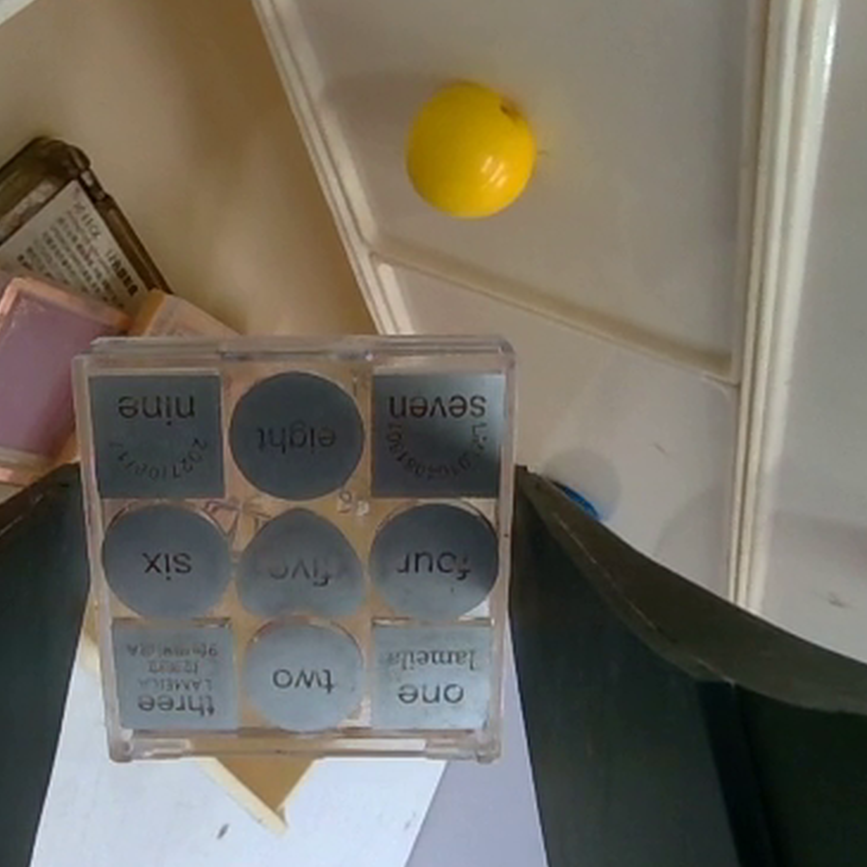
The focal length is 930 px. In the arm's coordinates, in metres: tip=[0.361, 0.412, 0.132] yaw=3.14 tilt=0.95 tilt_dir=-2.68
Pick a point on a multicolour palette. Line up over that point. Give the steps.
Multicolour palette: pixel (298, 497)
Spot straight below the gripper: (298, 485)
Gap right in the picture ≈ -0.012 m
Gap up in the picture ≈ 0.010 m
Picture right, in the arm's axes = (cos(yaw), sin(yaw)) = (cos(3.14), sin(3.14)) = (-1.000, 0.002)
Picture up, in the arm's axes = (-sin(yaw), cos(yaw)) = (-0.002, -1.000)
Move = gap right * picture right + gap up * picture up = -0.012 * (-1.000, 0.002) + 0.010 * (-0.002, -1.000) = (0.012, -0.010) m
New position = tip + move = (0.361, 0.412) + (0.012, -0.010) = (0.373, 0.402) m
Length of the move = sqrt(0.012^2 + (-0.010)^2) = 0.016 m
Lined up before moving (within 0.02 m)? 0.016 < 0.02, so yes
